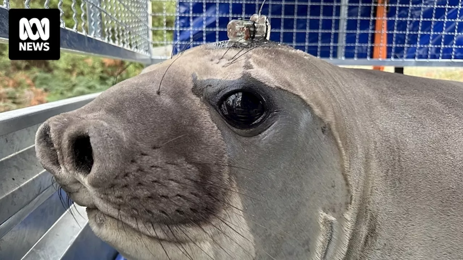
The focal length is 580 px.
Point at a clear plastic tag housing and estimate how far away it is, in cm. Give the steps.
Location: (249, 29)
Edges: (226, 32), (269, 26)
Size in the image = sqrt((269 - 226)**2 + (32 - 26)**2) = 43 px
Physical size ~ 5.5 cm
Distance from the camera = focal length * physical size / size in the image = 580 * 5.5 / 43 = 74.2 cm
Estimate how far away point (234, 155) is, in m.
0.630
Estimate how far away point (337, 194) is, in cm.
66.6
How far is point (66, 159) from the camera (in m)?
0.590
